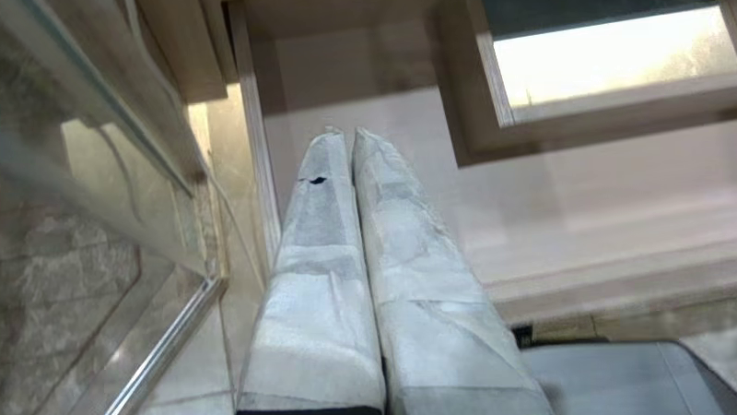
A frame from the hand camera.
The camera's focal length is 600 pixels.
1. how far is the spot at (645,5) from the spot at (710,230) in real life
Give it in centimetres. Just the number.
29.5
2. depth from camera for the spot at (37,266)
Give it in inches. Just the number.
30.1
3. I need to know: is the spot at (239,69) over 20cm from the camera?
Yes
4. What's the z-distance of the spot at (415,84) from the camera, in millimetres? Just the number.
706
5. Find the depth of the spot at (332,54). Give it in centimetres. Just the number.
69.2
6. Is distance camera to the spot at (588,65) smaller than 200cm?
Yes
